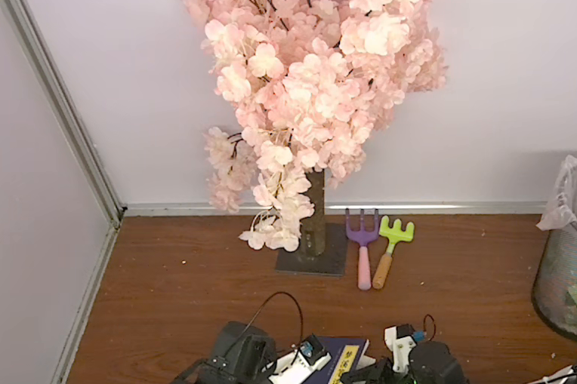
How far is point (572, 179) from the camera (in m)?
0.910
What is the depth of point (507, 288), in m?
1.094
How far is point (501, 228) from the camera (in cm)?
121.0
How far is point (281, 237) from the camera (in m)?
0.786
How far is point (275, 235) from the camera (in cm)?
78.5
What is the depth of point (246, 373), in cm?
67.7
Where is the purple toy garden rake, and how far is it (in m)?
(362, 236), 1.187 m
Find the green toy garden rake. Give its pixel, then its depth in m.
(393, 235), 1.189 m
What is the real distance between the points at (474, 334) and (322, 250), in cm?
35.1
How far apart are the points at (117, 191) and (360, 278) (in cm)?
61.0
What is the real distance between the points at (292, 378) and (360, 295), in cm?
36.8
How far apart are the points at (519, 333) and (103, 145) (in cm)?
93.2
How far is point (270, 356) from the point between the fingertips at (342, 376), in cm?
16.9
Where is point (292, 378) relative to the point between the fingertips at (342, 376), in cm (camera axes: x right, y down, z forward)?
-6.9, -3.3, -16.0
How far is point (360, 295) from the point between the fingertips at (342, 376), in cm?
22.2
